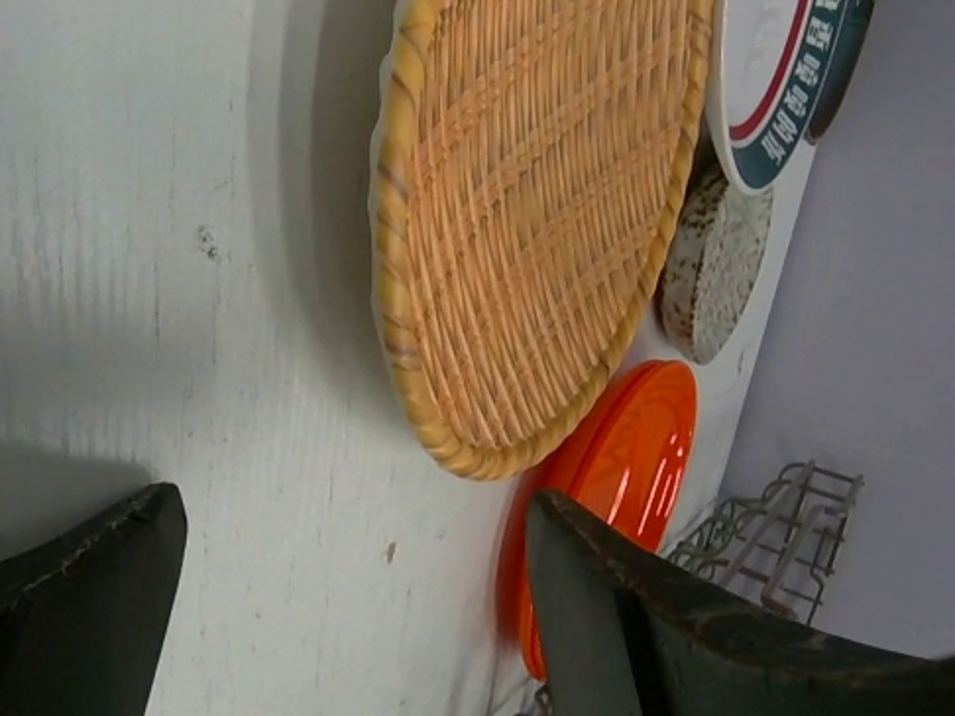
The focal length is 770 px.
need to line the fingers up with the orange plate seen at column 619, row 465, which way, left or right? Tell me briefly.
Right, no doubt.
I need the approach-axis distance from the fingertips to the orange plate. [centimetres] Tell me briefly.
Approximately 12.2 cm.
